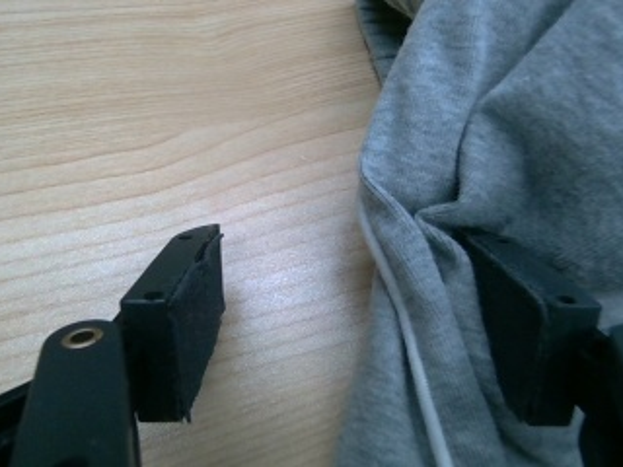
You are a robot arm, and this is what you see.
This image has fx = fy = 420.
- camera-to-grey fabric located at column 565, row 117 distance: 8cm
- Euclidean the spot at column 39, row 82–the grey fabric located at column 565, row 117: 16cm
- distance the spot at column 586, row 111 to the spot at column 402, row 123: 3cm
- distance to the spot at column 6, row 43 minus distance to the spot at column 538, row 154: 7cm
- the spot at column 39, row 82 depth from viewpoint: 15cm
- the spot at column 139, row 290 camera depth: 7cm
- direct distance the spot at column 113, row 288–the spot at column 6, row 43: 12cm
